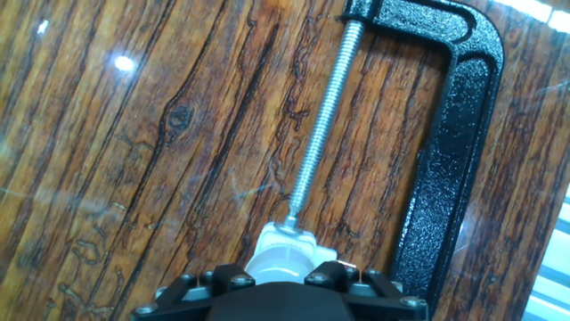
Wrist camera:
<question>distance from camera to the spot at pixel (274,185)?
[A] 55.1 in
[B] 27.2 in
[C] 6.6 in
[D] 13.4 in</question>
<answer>D</answer>
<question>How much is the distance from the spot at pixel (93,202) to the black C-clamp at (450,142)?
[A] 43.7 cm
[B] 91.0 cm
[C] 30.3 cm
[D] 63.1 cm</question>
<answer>C</answer>
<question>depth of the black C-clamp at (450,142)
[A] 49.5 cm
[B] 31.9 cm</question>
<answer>B</answer>
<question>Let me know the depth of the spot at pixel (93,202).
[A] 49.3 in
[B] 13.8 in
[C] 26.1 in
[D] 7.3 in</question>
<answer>B</answer>
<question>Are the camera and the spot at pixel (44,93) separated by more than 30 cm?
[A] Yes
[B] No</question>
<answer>A</answer>
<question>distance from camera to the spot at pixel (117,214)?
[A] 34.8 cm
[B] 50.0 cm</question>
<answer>A</answer>
